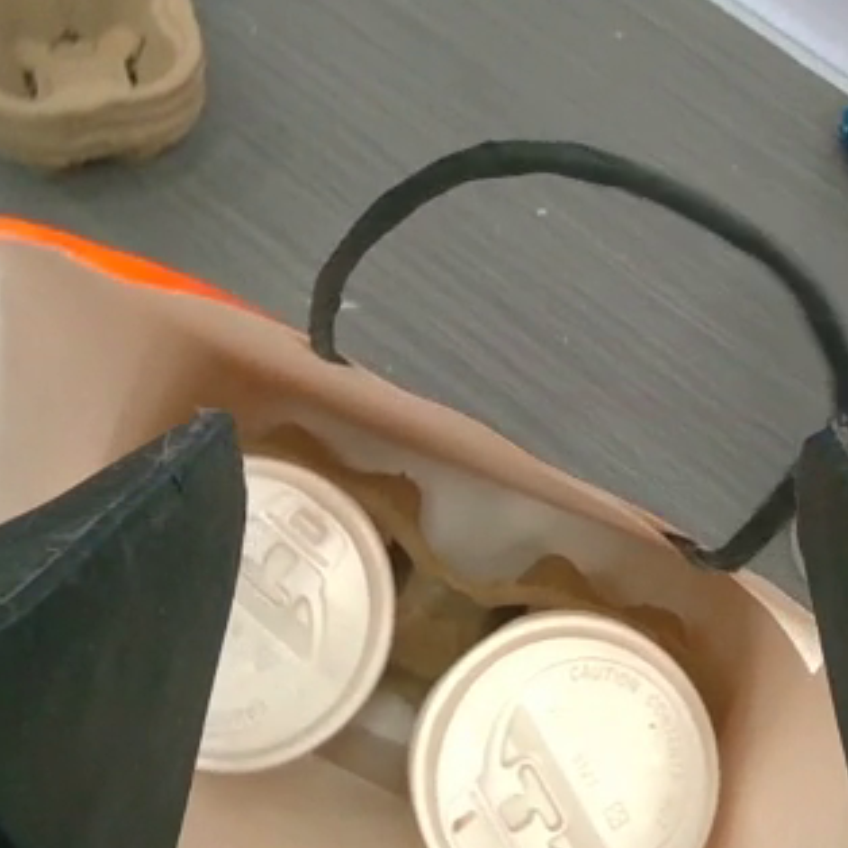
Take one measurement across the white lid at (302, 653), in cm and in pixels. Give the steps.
True size ≈ 8.3 cm
Opposite edges: (285, 764), (329, 481)
Size in pixels = sqrt((329 - 285)^2 + (764 - 481)^2) = 286 px
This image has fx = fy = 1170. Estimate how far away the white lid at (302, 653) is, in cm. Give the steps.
Depth = focal length * true size / size in pixels = 1170 * 8.3 / 286 = 34.0 cm
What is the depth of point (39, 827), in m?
0.089
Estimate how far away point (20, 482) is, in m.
0.243
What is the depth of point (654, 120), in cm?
66.6
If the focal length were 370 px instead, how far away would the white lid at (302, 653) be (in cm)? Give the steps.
Depth = focal length * true size / size in pixels = 370 * 8.3 / 286 = 10.7 cm
